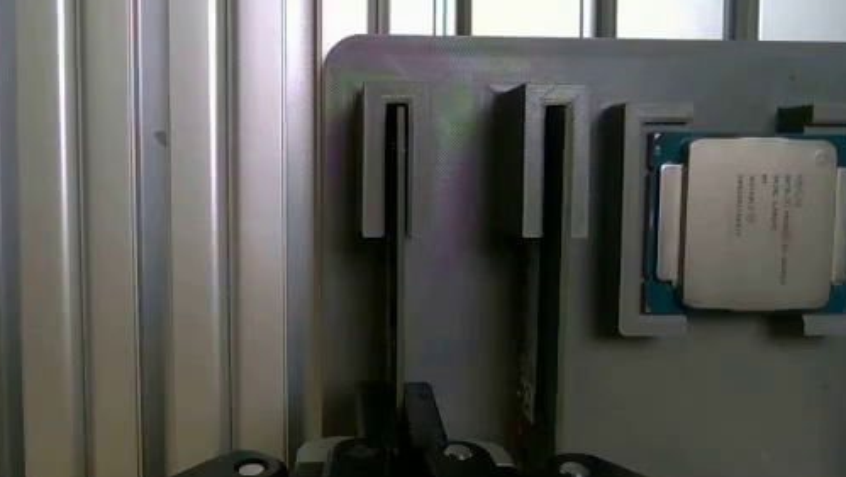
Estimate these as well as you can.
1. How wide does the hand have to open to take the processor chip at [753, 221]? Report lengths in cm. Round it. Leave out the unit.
4
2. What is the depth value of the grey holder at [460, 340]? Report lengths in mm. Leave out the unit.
176
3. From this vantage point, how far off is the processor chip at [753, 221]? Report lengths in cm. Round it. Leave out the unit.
16
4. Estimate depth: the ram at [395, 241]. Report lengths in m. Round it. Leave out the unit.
0.16
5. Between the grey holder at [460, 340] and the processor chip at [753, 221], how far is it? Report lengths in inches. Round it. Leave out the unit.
3
